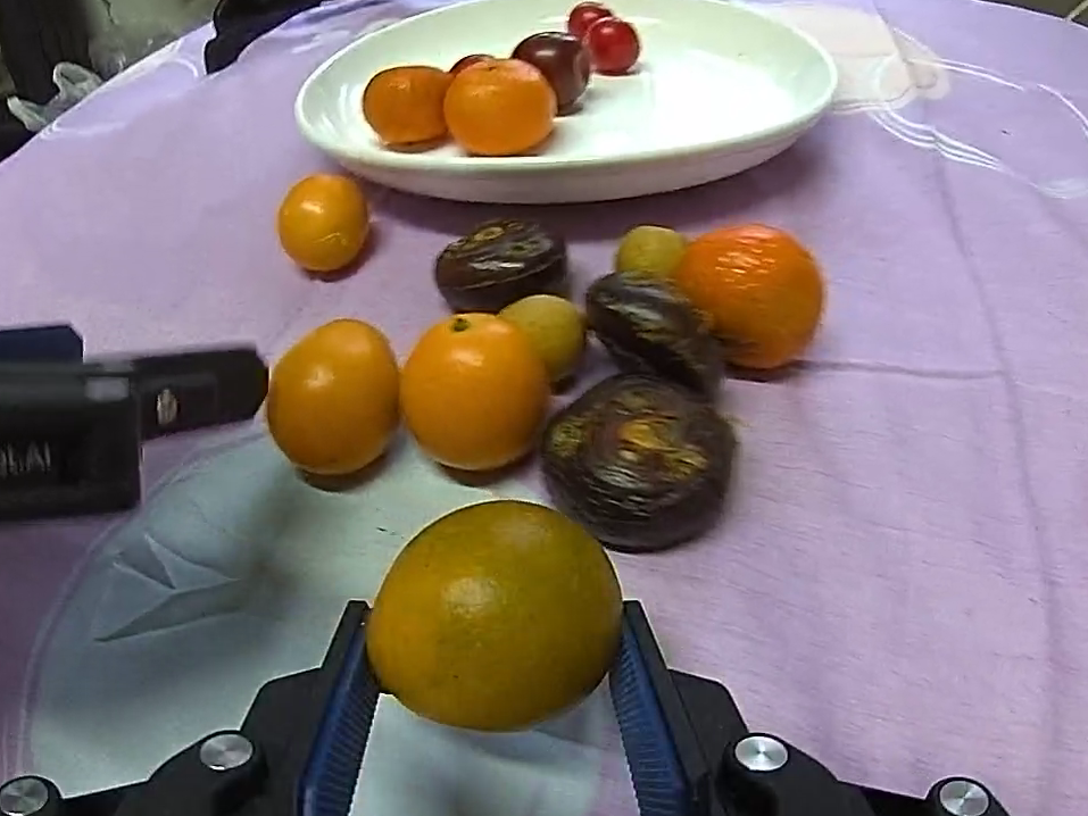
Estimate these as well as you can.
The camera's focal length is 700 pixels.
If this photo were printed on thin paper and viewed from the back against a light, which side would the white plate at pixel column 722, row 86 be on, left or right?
left

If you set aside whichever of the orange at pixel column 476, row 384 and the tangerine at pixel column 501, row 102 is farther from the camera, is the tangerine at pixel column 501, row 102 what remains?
no

